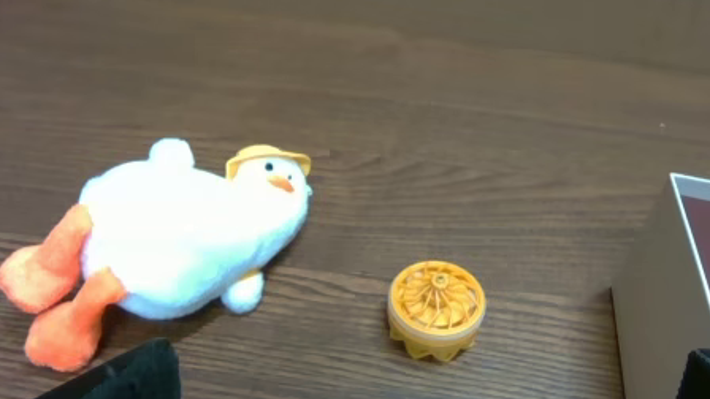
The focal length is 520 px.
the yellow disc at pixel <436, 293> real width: 0.05m
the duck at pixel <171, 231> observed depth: 0.24m
